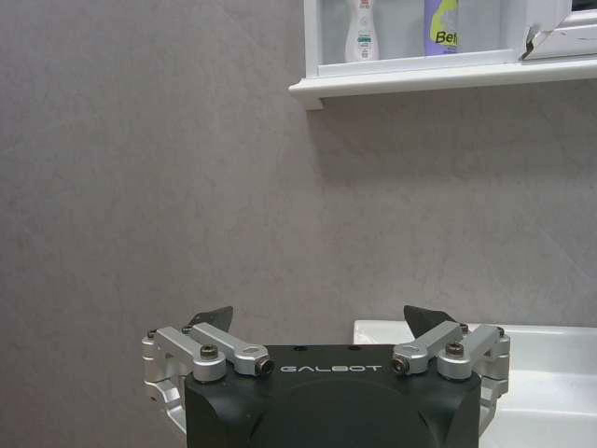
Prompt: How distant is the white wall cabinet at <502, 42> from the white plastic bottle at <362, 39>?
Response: 8.0 in

